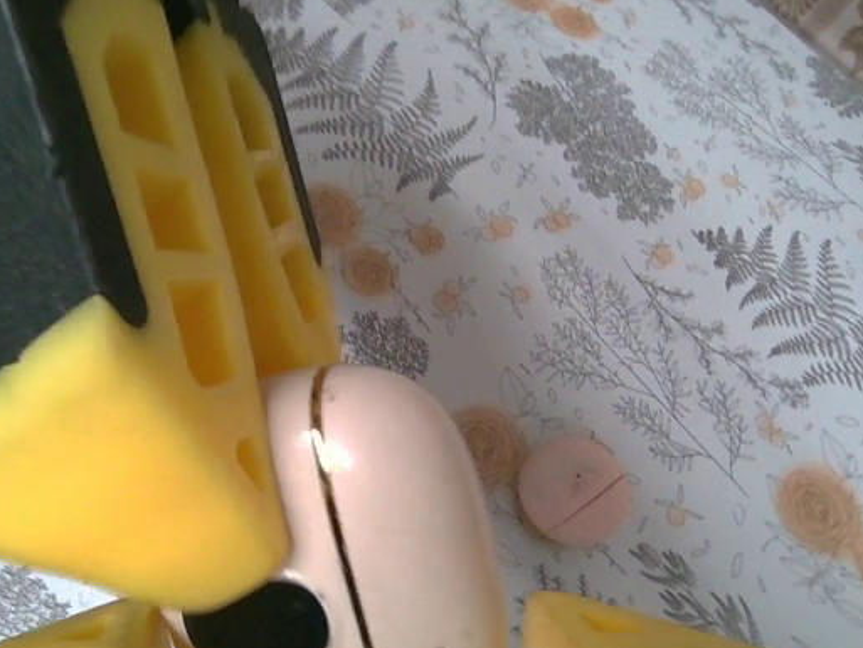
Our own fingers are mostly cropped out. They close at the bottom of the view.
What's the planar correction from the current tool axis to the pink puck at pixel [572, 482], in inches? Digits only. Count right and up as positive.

(4.1, -3.7)

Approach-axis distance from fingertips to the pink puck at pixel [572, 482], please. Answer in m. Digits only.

0.173

